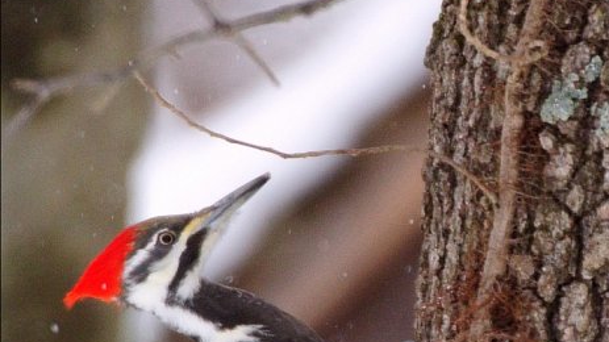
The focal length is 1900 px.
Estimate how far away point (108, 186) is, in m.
1.645
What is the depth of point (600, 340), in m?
0.969
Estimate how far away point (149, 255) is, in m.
1.319
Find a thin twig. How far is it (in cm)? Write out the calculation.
Position in the image: (311, 154)
Endpoints: (132, 78), (491, 188)
Apparent span = √((491 - 132)² + (188 - 78)²) = 375 px
Physical span ≈ 20.2 cm
Distance from the camera = focal length × physical span / apparent span = 1900 × 20.2 / 375 = 102.3 cm
